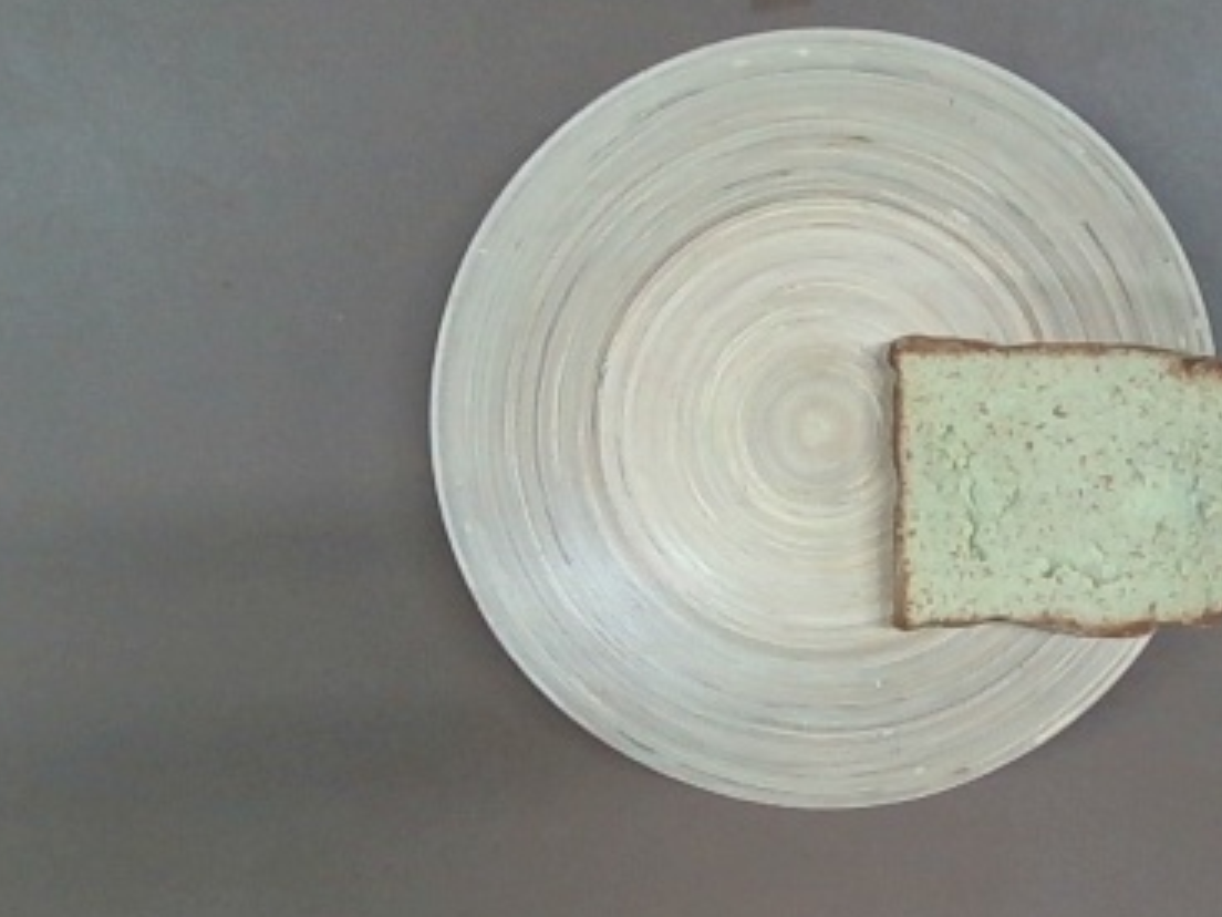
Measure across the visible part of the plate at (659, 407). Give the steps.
Actual size ≈ 29.9 cm
Edges: (722, 793), (894, 38)
Size in pixels = √((894 − 722)² + (793 − 38)²) = 774 px
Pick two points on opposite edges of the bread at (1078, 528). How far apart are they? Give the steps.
Actual size ≈ 11.0 cm
Edges: (1074, 631), (1086, 342)
Size in pixels = √((1086 − 1074)² + (631 − 342)²) = 289 px
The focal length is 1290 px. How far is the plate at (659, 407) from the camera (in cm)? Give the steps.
Depth = focal length × actual size ÷ size in pixels = 1290 × 29.9 ÷ 774 = 49.8 cm
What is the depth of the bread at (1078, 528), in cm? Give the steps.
Depth = focal length × actual size ÷ size in pixels = 1290 × 11.0 ÷ 289 = 49.1 cm
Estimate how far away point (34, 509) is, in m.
0.54
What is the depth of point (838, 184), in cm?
49.6
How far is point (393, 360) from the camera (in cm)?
52.8
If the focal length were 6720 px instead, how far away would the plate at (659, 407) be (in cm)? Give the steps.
Depth = focal length × actual size ÷ size in pixels = 6720 × 29.9 ÷ 774 = 259.6 cm
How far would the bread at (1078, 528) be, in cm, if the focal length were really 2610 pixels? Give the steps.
Depth = focal length × actual size ÷ size in pixels = 2610 × 11.0 ÷ 289 = 99.3 cm
